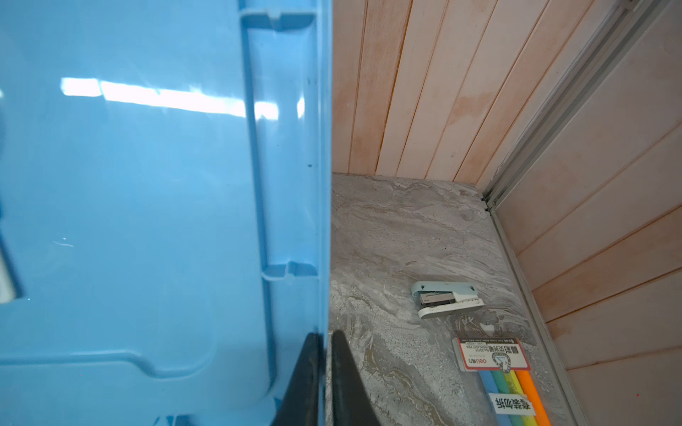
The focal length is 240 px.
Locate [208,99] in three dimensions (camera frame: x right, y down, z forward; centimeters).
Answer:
(-3.8, -3.3, 7.7)

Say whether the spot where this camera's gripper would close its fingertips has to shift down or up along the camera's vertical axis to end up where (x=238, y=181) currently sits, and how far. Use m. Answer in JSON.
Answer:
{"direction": "up", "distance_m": 0.060}

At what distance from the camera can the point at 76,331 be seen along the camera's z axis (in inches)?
3.82

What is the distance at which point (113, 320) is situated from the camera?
0.322 feet

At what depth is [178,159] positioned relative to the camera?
83mm

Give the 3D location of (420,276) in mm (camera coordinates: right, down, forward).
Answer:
(173, 114, 429)

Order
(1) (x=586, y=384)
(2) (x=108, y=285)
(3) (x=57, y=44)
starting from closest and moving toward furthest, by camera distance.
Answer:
(3) (x=57, y=44) → (2) (x=108, y=285) → (1) (x=586, y=384)

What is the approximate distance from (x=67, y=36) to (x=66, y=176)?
4.2 centimetres

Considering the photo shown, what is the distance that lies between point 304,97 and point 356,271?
387mm

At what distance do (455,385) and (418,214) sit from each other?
0.940ft

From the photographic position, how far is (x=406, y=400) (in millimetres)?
323

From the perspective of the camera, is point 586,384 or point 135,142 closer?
point 135,142

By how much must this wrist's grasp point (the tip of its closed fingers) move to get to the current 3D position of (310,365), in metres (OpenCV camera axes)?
(-0.003, -0.005, -0.021)

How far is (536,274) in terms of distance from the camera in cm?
45.7

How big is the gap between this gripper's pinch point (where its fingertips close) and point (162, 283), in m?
0.068

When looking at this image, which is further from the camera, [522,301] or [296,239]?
[522,301]

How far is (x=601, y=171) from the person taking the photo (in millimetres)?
358

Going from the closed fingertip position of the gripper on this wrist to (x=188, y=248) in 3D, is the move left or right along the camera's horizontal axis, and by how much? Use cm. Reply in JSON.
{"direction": "left", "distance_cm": 5.2}

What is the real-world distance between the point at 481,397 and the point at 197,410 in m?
0.383

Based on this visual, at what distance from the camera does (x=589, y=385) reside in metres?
0.354

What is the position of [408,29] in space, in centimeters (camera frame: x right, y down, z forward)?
(13.4, -26.6, 37.5)

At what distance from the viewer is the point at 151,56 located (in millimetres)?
73

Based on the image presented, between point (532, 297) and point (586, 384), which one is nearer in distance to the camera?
point (586, 384)

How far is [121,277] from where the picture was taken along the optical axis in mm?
94

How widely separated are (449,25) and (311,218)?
1.415 ft

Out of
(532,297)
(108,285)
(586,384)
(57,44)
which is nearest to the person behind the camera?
(57,44)

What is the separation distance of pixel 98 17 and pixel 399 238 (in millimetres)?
474
